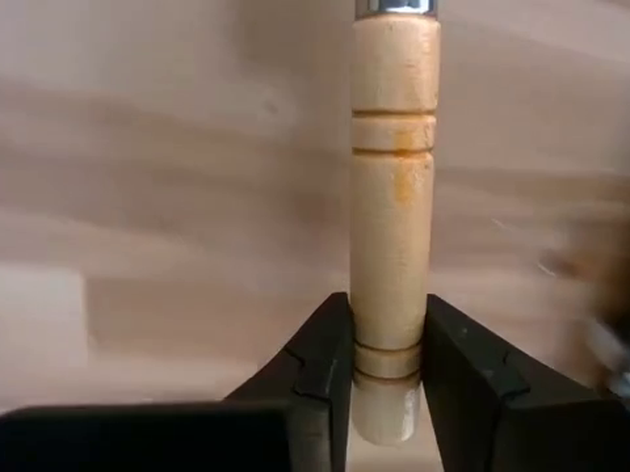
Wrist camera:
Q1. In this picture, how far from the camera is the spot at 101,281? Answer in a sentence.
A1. From where the picture was taken, the spot at 101,281 is about 13.0 cm away.

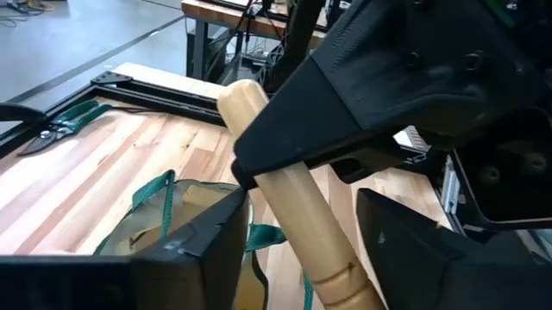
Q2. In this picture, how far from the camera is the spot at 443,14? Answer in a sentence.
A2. From where the picture was taken, the spot at 443,14 is about 7.6 cm away.

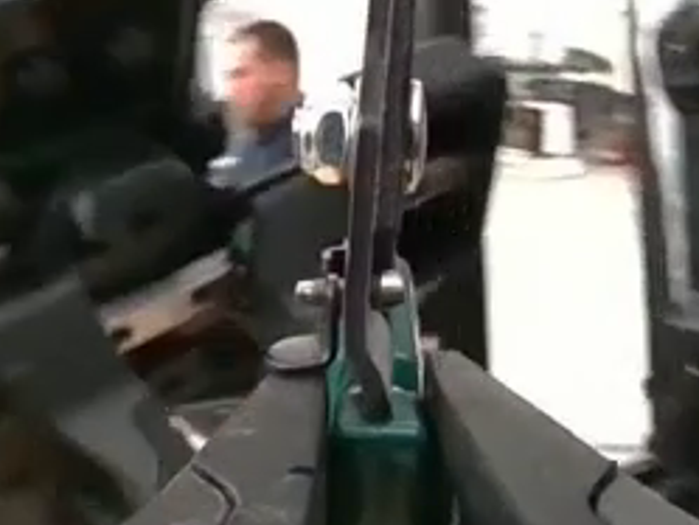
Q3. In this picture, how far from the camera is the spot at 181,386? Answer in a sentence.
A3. From where the picture was taken, the spot at 181,386 is about 19.8 cm away.

